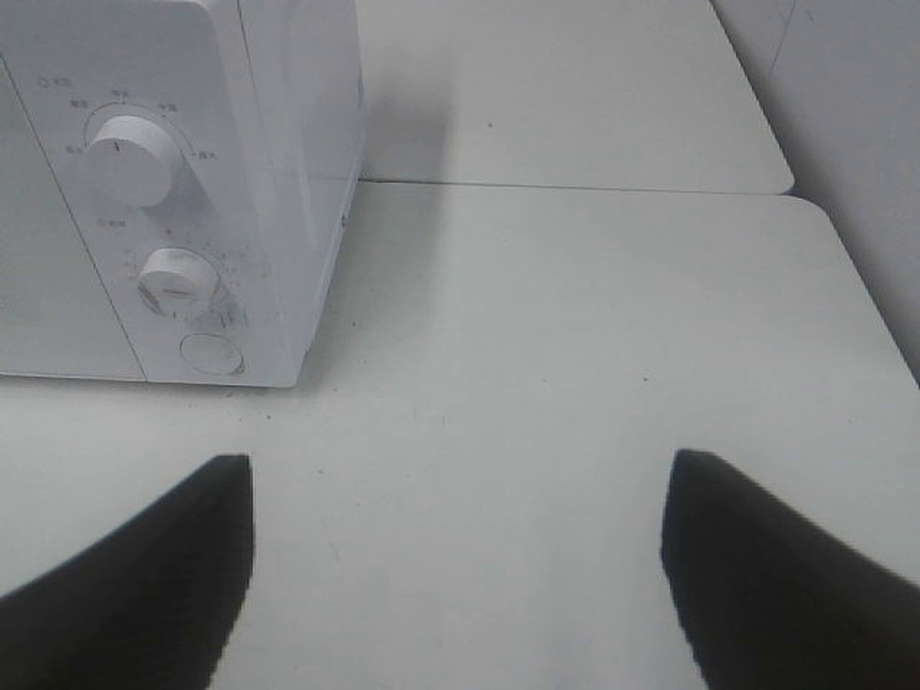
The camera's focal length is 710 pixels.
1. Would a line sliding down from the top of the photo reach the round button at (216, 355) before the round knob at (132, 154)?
no
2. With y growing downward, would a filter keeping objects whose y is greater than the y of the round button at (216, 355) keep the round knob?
no
